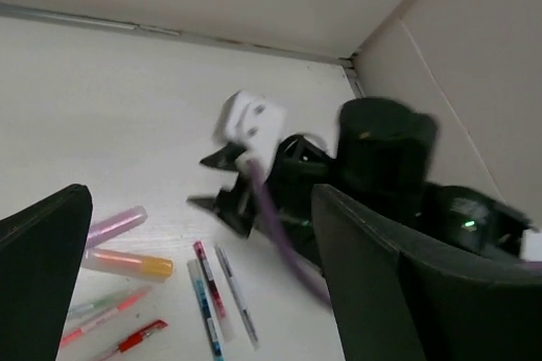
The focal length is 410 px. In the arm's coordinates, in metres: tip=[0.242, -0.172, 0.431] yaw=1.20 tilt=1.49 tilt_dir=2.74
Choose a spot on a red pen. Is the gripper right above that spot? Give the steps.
Red pen: at (137, 337)
Spot straight below the gripper: (68, 349)
Gap right in the picture ~ 0.078 m
Gap up in the picture ~ 0.017 m
Picture right, in the arm's axes = (cos(yaw), sin(yaw)) = (cos(1.20), sin(1.20)) = (0.362, 0.932)
Picture up, in the arm's axes = (-sin(yaw), cos(yaw)) = (-0.932, 0.362)
Move = gap right * picture right + gap up * picture up = 0.078 * (0.362, 0.932) + 0.017 * (-0.932, 0.362) = (0.012, 0.079) m
Goal = tip + move = (0.242, -0.172) + (0.012, 0.079) = (0.254, -0.093) m
Length of the move = sqrt(0.012**2 + 0.079**2) = 0.080 m
Lined up (within 0.02 m)? 0.080 >= 0.02, so no
